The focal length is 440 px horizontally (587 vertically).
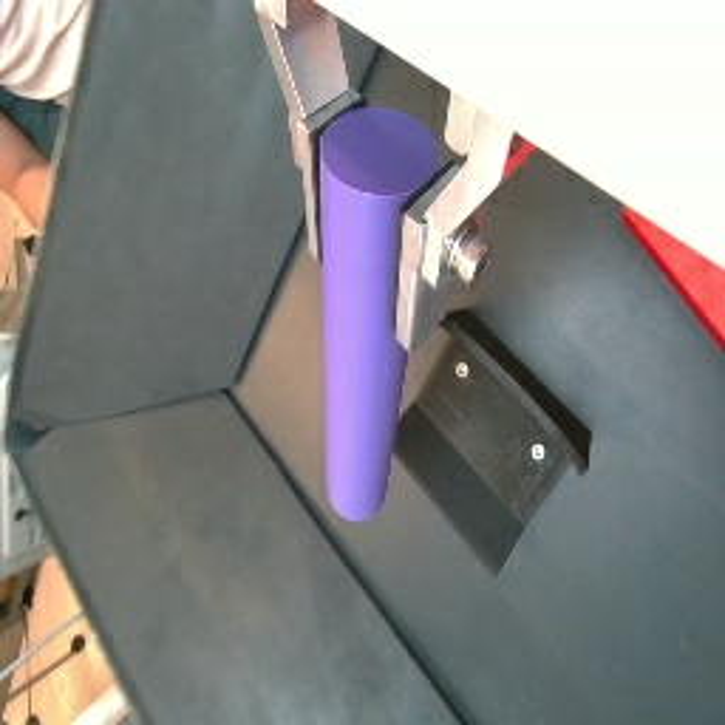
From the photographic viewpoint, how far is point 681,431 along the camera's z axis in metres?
0.306

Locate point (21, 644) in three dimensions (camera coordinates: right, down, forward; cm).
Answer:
(-163.0, 103.5, 214.6)

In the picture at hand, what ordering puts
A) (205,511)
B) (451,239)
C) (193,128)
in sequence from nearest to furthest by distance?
(451,239), (193,128), (205,511)

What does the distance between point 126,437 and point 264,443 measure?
0.504 ft

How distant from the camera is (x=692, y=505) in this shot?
0.307 metres

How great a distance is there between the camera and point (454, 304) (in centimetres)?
37.6

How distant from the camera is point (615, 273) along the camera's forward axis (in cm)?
31.7

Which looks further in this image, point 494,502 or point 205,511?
point 205,511

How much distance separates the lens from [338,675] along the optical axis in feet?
1.339

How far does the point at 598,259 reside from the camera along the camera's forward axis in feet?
1.054

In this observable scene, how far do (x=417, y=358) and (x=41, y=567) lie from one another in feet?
7.623

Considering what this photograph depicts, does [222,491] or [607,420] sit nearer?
[607,420]

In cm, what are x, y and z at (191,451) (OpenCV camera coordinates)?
(-17.9, 7.3, 48.3)

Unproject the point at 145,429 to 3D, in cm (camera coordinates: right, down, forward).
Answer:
(-23.3, 5.6, 49.2)

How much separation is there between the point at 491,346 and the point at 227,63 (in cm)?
27.9

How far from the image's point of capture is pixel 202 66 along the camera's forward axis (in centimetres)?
36.9

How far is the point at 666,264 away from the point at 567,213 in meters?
0.081

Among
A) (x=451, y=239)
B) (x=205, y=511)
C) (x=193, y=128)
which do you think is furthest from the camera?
(x=205, y=511)

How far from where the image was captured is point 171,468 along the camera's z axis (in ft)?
1.559

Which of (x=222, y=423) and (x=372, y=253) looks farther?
(x=222, y=423)

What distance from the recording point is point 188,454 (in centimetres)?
48.1

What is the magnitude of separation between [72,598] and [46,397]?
1.854 m

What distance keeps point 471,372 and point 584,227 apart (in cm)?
11.7
